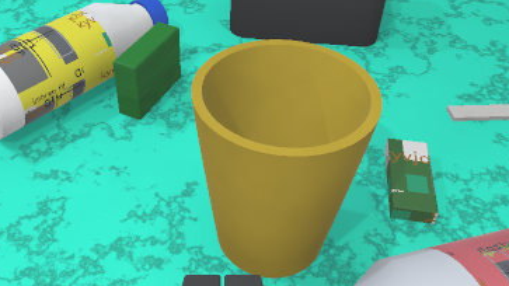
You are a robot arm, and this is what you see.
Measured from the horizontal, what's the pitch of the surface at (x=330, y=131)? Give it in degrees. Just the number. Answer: 83
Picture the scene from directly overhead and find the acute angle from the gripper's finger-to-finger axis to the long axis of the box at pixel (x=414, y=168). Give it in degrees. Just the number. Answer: 80
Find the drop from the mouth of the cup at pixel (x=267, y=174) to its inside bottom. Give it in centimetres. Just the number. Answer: 8.8
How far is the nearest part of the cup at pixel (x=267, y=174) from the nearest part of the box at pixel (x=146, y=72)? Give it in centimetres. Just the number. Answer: 8.3
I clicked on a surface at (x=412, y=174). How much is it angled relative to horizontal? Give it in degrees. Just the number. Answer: 0
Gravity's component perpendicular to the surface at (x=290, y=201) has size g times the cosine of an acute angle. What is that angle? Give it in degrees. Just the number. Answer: 83
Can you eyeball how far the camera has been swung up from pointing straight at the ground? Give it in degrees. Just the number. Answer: 47
